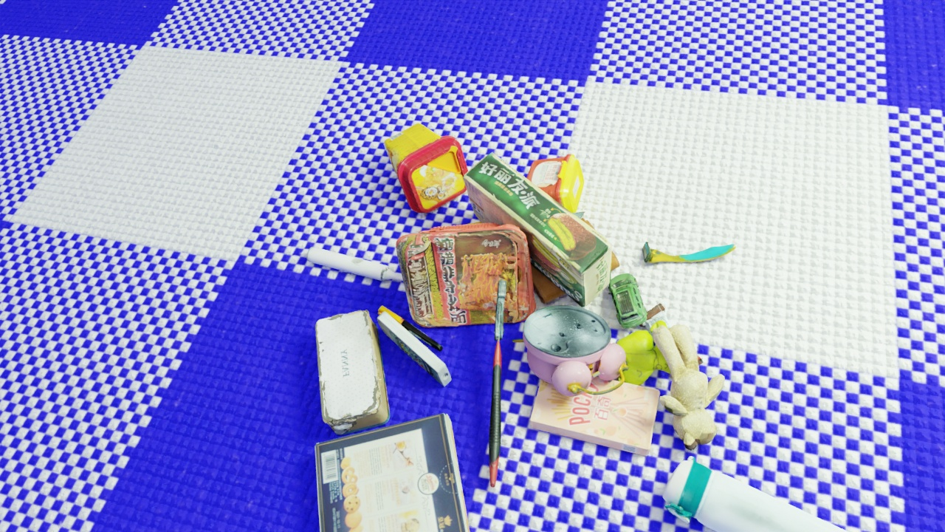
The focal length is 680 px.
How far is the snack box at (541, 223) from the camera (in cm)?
97.9
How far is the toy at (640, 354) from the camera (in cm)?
92.0
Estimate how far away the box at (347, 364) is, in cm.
97.2
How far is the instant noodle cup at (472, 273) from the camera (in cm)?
98.4
